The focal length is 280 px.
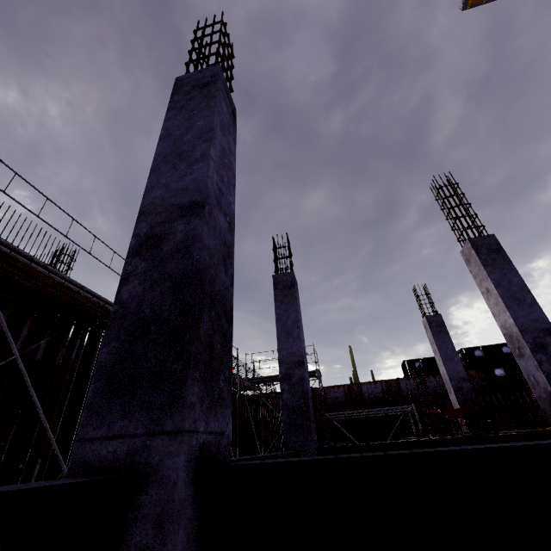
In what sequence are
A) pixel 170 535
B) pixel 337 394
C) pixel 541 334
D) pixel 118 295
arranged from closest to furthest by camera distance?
pixel 170 535 < pixel 118 295 < pixel 541 334 < pixel 337 394

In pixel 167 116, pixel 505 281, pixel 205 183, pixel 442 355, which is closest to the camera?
pixel 205 183

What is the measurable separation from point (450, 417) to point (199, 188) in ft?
27.8

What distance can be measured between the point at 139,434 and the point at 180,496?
13.7 inches

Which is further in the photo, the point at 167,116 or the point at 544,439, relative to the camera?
the point at 544,439

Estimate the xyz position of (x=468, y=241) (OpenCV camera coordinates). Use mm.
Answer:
(4768, -839, 6797)

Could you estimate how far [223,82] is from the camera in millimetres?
3426

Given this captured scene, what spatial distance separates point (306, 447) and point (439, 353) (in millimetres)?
7267

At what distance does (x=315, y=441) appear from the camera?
5684 millimetres

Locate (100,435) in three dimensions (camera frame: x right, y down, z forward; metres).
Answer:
(-0.88, 0.80, 1.39)

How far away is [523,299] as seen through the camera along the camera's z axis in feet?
19.2

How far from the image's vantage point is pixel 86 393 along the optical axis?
748 centimetres

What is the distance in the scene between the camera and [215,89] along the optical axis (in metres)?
3.08

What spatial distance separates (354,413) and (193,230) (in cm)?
1451

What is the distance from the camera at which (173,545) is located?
1.10 metres

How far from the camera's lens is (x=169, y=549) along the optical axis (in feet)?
3.57

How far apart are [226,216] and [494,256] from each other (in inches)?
268

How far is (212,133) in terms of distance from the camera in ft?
8.55

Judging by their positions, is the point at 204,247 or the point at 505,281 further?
the point at 505,281

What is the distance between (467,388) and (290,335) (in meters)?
7.23

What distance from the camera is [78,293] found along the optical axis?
6.18m

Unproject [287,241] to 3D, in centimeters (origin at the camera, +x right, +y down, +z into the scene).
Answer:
(37, -102, 823)

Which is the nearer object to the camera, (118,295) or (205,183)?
(118,295)
